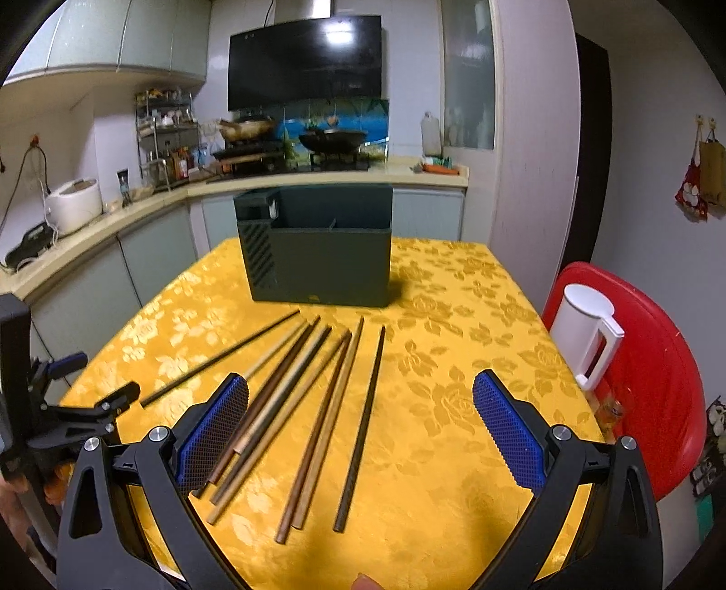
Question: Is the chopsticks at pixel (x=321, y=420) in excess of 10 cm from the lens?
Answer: Yes.

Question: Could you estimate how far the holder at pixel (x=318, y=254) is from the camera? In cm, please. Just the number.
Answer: 35.9

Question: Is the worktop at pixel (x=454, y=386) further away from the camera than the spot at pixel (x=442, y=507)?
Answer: Yes.

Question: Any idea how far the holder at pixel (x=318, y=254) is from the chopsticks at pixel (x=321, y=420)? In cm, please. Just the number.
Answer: 21.0

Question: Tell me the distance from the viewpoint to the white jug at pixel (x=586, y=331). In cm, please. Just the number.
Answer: 42.6

